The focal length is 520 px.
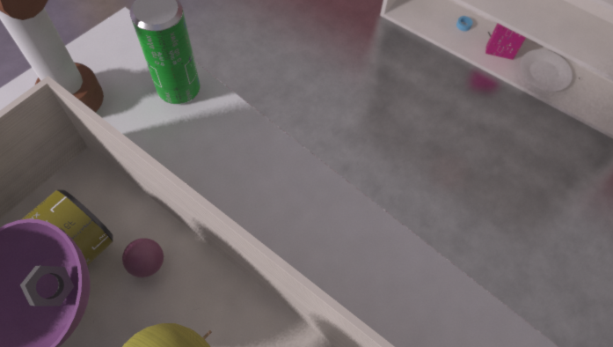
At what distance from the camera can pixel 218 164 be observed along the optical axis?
0.615 metres

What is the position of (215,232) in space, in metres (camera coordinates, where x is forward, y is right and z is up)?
(0.501, -0.087, -0.057)

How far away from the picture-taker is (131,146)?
484 millimetres

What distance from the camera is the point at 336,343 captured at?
50.6 centimetres

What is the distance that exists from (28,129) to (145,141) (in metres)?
0.129

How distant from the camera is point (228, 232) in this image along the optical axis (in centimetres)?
46.8

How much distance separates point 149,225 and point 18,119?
163 mm

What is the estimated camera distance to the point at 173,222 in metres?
0.575

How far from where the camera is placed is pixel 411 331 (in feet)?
1.737

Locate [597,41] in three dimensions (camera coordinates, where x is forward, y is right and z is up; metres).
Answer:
(1.447, 0.827, 0.374)

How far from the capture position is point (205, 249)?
56.1 cm

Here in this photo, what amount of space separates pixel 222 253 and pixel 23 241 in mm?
182

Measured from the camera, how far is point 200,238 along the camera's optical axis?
0.567 m

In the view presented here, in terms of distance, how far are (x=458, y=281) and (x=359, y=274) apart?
0.359ft

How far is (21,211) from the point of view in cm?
57.5

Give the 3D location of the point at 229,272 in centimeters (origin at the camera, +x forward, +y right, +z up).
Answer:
(55.0, -8.2, -10.5)
